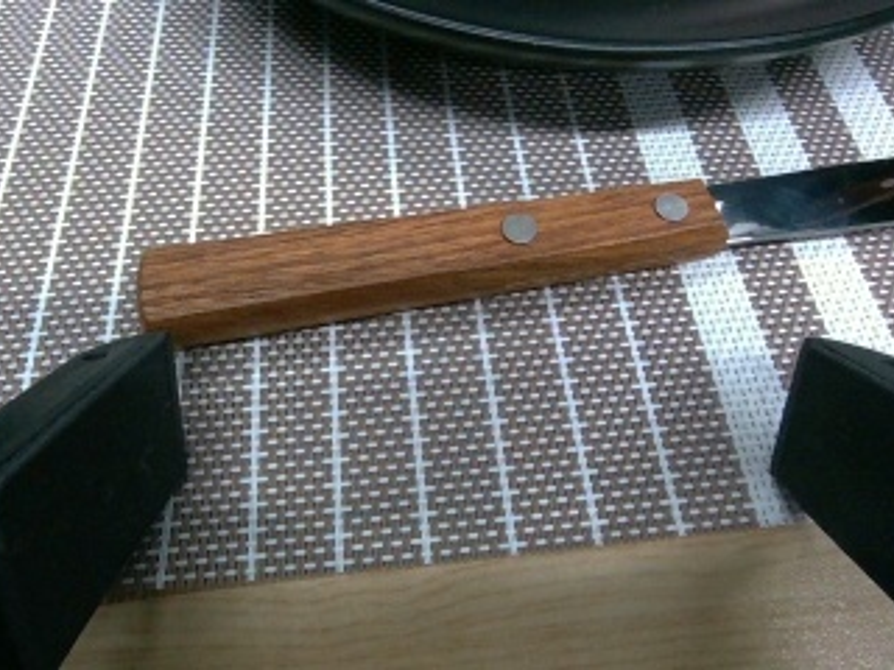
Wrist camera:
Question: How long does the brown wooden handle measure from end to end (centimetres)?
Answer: 9.6 cm

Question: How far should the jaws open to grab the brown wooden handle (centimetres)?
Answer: 1.5 cm

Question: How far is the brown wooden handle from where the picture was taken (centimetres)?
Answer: 9.4 cm

